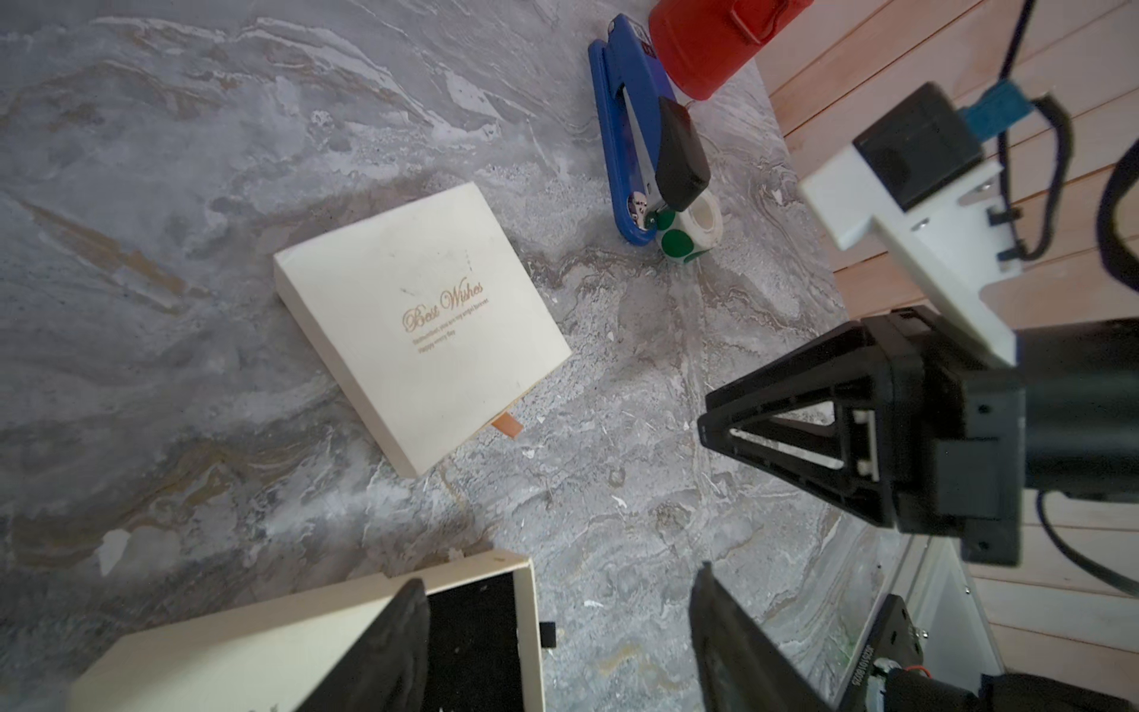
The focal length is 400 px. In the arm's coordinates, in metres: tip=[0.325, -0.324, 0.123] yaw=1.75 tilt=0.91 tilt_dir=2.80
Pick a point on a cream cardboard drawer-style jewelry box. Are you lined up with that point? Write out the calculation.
Cream cardboard drawer-style jewelry box: at (409, 295)
Spot straight below the gripper: (432, 541)
Gap right in the picture ~ -0.028 m
Gap up in the picture ~ 0.092 m
Picture right, in the arm's axes = (cos(yaw), sin(yaw)) = (cos(1.75), sin(1.75)) = (-0.178, 0.984)
Picture up, in the arm's axes = (-sin(yaw), cos(yaw)) = (-0.984, -0.178)
Move = gap right * picture right + gap up * picture up = -0.028 * (-0.178, 0.984) + 0.092 * (-0.984, -0.178) = (-0.086, -0.044) m
Target = tip + move = (0.325, -0.324) + (-0.086, -0.044) = (0.239, -0.368) m
Distance to move = sqrt((-0.086)**2 + (-0.044)**2) = 0.097 m
Lined up (within 0.02 m)? 0.097 >= 0.02, so no
